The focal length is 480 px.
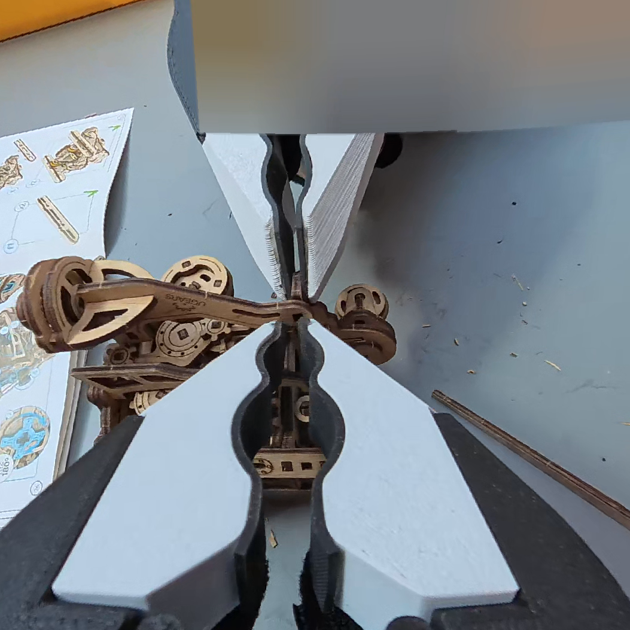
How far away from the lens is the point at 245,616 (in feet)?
0.54

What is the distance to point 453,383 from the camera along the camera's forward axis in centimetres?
20.7

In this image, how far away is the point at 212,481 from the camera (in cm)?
7.8

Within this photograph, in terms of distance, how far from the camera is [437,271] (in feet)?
0.80

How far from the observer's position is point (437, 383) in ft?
0.69

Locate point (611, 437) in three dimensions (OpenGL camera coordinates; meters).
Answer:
(0.113, -0.049, -0.184)

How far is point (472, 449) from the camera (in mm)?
86

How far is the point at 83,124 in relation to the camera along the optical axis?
1.234ft

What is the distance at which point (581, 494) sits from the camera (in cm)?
17.0

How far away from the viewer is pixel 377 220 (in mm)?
271
